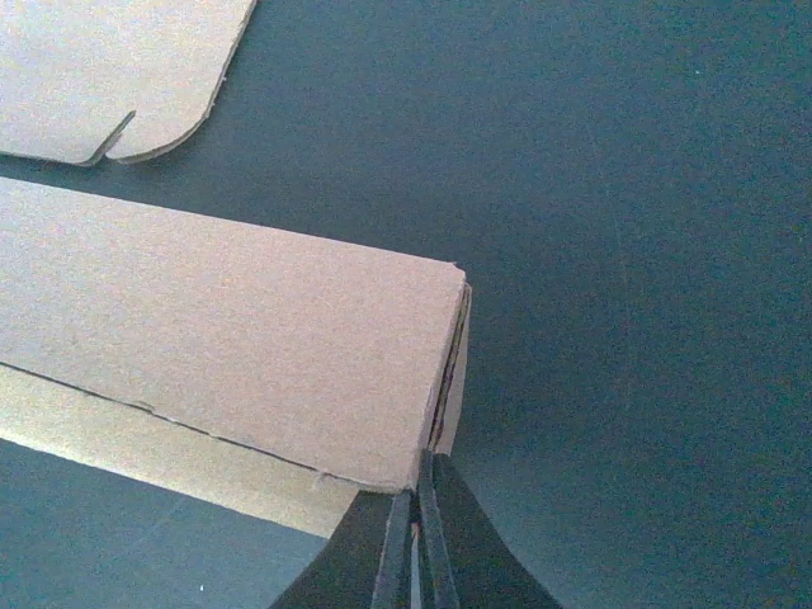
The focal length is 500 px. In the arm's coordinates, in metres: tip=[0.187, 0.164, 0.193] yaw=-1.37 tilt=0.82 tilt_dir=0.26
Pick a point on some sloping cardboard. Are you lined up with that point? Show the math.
Sloping cardboard: at (311, 352)
Where the gripper would land if lowered straight down: (415, 479)
Offset right in the picture ≈ -0.021 m
Offset up in the picture ≈ 0.024 m
Picture right, in the arm's axes = (cos(yaw), sin(yaw)) = (cos(-1.37), sin(-1.37)) = (0.199, -0.980)
Picture up, in the arm's axes = (-sin(yaw), cos(yaw)) = (0.980, 0.199)
Move = offset right × picture right + offset up × picture up = -0.021 × (0.199, -0.980) + 0.024 × (0.980, 0.199) = (0.019, 0.025) m
Goal = tip + move = (0.187, 0.164) + (0.019, 0.025) = (0.206, 0.189) m
Distance to move = √(0.019² + 0.025²) = 0.031 m
Lined up (within 0.02 m)? 0.031 ≥ 0.02, so no
